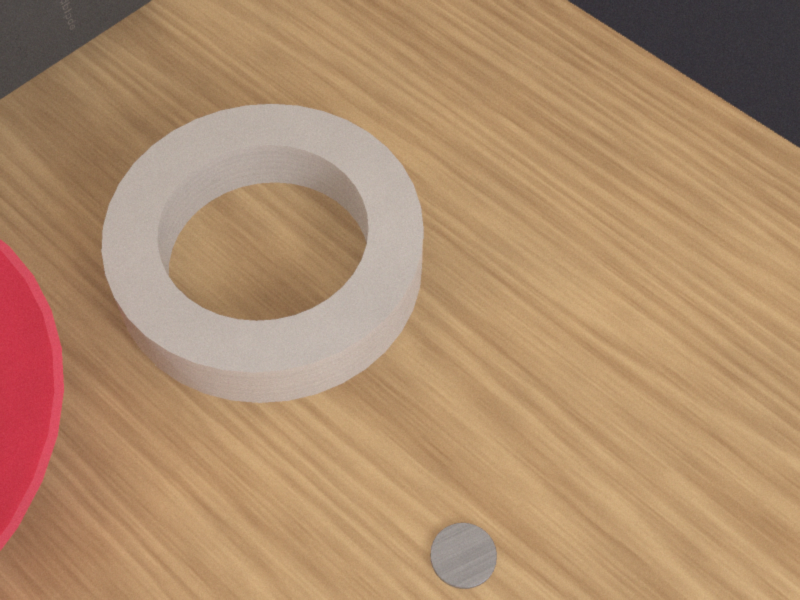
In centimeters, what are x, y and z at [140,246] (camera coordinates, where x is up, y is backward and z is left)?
(1.9, -41.3, 9.3)

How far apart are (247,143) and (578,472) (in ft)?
0.565

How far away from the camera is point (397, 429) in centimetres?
40.4

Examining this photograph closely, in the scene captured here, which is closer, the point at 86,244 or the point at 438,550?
the point at 438,550

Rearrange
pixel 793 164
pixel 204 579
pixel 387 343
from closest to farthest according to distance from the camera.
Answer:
pixel 204 579 < pixel 387 343 < pixel 793 164

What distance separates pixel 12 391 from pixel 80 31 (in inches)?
6.73

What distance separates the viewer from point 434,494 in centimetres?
39.2

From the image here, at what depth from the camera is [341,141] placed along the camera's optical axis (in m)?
0.437

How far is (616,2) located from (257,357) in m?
0.372

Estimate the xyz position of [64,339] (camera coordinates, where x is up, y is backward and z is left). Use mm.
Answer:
(-14, -421, 122)

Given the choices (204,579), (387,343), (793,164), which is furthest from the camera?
(793,164)

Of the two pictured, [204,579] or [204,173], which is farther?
[204,173]

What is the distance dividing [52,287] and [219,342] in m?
0.081

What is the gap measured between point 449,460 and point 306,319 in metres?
0.069

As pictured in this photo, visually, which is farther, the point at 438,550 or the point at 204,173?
the point at 204,173

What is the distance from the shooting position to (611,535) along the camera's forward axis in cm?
38.5

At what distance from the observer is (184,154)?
17.06 inches

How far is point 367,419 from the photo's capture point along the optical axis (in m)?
0.406

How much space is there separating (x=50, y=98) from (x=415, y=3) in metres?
0.161

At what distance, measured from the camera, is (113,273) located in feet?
1.335

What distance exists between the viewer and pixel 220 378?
1.295 feet

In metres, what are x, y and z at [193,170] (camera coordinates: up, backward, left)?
(0.048, -0.430, 0.077)

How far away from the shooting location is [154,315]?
399mm
